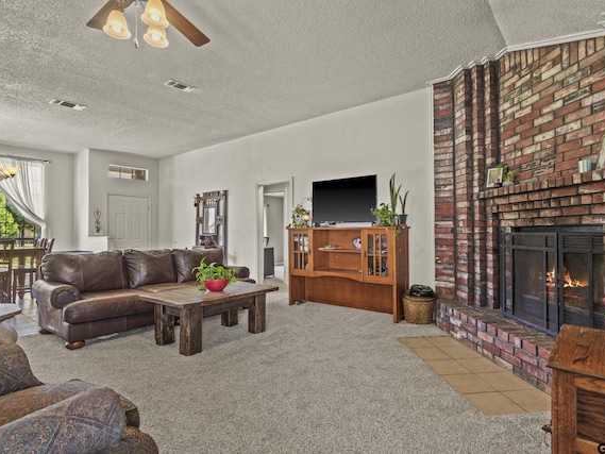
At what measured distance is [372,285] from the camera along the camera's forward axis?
14.8 feet

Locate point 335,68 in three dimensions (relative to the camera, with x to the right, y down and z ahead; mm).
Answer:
(361, -1723, 3807)

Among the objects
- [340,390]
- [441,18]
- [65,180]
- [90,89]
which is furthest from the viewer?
[65,180]

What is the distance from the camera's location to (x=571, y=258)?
258 cm

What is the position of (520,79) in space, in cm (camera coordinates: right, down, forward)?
(201, -136, 317)

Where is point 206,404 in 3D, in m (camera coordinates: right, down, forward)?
(-0.57, 1.06, 2.12)

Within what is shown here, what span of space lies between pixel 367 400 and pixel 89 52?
3.91 meters

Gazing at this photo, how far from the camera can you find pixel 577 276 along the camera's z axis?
2.53 metres

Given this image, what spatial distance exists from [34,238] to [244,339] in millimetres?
6020

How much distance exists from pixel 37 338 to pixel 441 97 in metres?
4.98

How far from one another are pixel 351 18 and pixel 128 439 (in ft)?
10.3

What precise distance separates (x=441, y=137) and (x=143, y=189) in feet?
22.1

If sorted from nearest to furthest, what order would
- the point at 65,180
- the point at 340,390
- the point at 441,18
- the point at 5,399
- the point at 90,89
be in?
1. the point at 5,399
2. the point at 340,390
3. the point at 441,18
4. the point at 90,89
5. the point at 65,180

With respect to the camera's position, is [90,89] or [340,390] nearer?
[340,390]

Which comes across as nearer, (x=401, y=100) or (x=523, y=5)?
(x=523, y=5)

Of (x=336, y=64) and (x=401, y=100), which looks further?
(x=401, y=100)

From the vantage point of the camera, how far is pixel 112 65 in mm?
3743

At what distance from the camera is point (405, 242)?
4.19 metres

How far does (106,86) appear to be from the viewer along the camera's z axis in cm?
428

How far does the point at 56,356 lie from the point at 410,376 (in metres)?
2.84

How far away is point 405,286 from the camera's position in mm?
4204

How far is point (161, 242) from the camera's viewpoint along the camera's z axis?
8402mm

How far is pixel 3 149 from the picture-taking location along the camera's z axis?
22.4 ft
